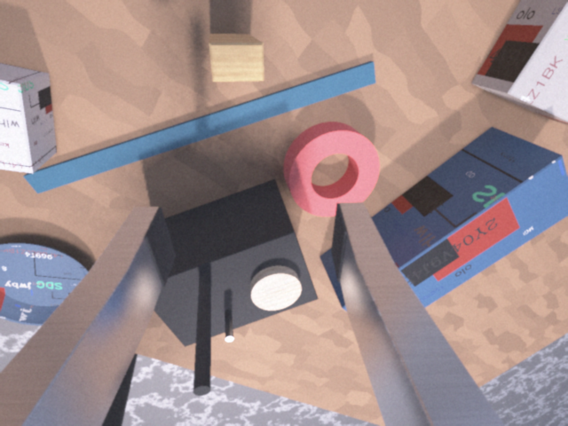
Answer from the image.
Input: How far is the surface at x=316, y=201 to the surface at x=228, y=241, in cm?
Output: 6.7 centimeters.
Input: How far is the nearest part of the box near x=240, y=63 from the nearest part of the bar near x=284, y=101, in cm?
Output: 2.0 centimeters.
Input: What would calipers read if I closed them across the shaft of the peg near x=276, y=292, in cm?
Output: 2.8 centimeters.
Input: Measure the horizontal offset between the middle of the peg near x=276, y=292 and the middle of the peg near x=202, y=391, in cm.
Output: 3.9 centimeters.
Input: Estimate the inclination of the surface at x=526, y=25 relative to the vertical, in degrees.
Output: 0°.
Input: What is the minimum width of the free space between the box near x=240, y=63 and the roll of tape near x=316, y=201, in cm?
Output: 5.2 centimeters.
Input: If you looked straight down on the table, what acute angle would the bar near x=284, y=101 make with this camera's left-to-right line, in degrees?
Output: 15°.
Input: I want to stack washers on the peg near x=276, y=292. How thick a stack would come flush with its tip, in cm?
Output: 0.6 centimeters.
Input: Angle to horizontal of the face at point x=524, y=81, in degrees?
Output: 1°.
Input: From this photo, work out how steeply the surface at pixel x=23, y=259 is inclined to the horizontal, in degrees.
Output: 0°.
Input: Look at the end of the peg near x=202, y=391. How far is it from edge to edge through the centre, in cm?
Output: 0.6 centimeters.
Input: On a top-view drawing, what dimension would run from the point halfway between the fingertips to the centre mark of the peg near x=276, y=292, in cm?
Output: 6.5 centimeters.
